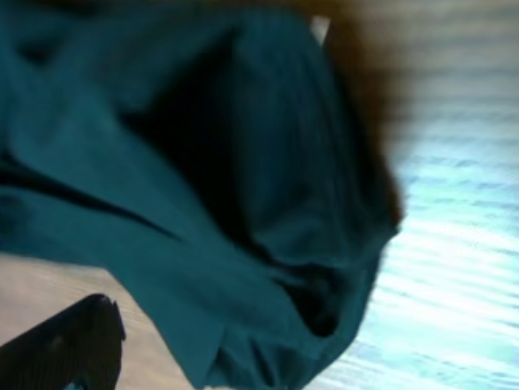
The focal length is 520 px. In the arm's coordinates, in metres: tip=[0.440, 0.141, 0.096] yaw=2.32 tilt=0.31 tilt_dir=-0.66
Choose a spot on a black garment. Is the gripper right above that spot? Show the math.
Black garment: at (115, 133)
Going straight down, the gripper lands at: (420, 105)
Gap right in the image ≈ -0.097 m
Gap up in the image ≈ -0.008 m
Image right, in the arm's axes = (cos(yaw), sin(yaw)) = (cos(2.32), sin(2.32)) = (-0.681, 0.732)
Image up, in the arm's axes = (-sin(yaw), cos(yaw)) = (-0.732, -0.681)
Move = gap right × image right + gap up × image up = -0.097 × (-0.681, 0.732) + (-0.008) × (-0.732, -0.681) = (0.072, -0.066) m
Goal = tip + move = (0.440, 0.141) + (0.072, -0.066) = (0.512, 0.075) m
Distance to move = √(0.072² + (-0.066)²) = 0.098 m
Lined up (within 0.02 m)? 0.098 ≥ 0.02, so no
